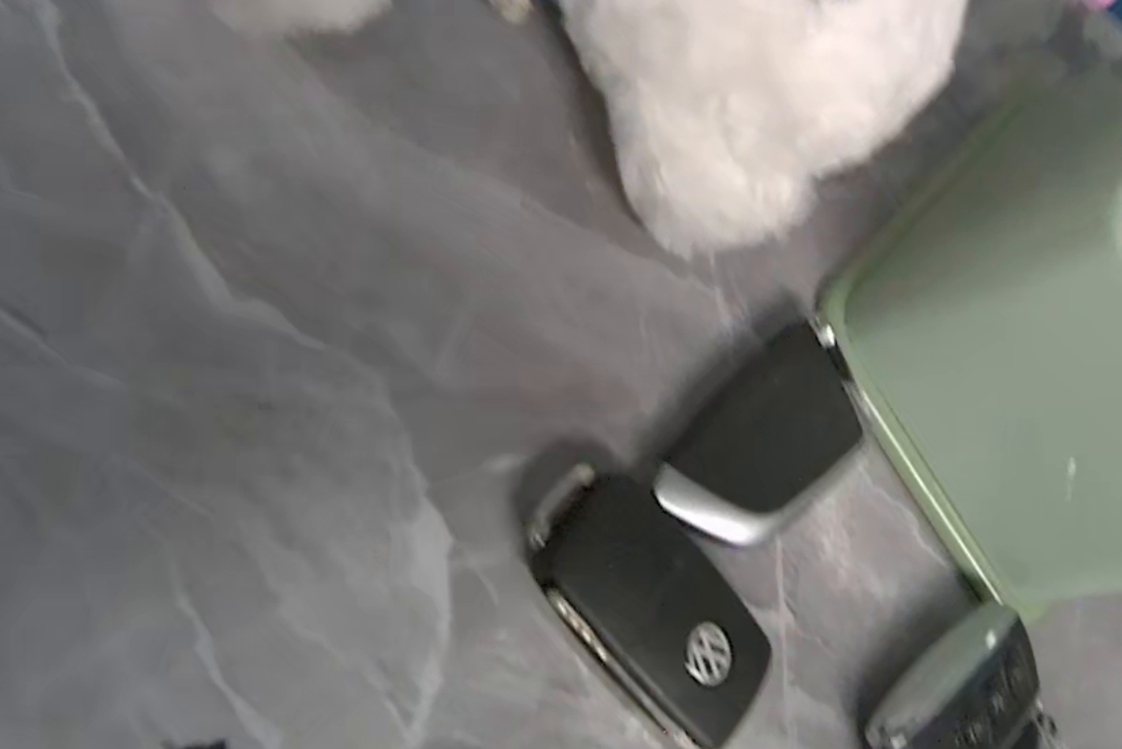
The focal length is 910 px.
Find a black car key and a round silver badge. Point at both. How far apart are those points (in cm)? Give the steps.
Black car key: pixel (642, 599), depth ≈ 21.2 cm
Round silver badge: pixel (705, 651), depth ≈ 21.5 cm
Offset across the image ≈ 1.9 cm
Depth offset = 21.5 - 21.2 = 0.3 cm
Straight-line distance = sqrt(offset across the image^2 + depth offset^2) = sqrt(1.9^2 + 0.3^2) = 1.9 cm
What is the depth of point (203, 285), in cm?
19.4
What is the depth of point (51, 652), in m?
0.162
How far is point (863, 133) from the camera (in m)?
0.236
